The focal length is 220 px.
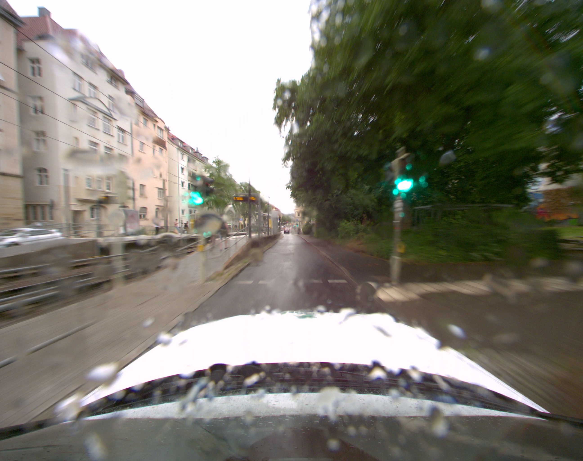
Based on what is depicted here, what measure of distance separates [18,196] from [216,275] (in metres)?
23.4

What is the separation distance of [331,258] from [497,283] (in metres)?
6.27

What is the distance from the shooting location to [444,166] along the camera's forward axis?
8.92 m

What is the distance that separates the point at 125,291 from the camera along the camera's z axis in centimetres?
531

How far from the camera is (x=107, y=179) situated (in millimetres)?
26010

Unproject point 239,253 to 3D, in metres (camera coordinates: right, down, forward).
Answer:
(-2.60, 1.13, 10.13)

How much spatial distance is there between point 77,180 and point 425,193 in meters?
34.9

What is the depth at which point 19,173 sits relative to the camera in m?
17.9

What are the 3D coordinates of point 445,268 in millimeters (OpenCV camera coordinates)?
(4986, 1290, 7236)

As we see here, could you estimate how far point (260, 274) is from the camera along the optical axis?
24.6 feet

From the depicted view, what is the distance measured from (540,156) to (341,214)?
1307 centimetres

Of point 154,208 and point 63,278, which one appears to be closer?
point 63,278

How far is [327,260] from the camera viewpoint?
10.6 meters

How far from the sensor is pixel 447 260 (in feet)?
27.3

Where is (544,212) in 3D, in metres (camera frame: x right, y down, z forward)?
(31.10, -2.07, 27.23)

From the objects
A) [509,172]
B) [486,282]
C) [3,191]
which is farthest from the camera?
[3,191]

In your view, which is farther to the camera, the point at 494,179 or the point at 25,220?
the point at 25,220

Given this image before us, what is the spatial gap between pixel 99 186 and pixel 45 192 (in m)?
4.39

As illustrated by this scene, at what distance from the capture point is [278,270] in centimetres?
819

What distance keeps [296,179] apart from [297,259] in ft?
16.8

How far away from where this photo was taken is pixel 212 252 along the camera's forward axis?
33.5 feet

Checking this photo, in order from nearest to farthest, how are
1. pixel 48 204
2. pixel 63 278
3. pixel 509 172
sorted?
pixel 63 278
pixel 509 172
pixel 48 204

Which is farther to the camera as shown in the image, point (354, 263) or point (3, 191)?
point (3, 191)
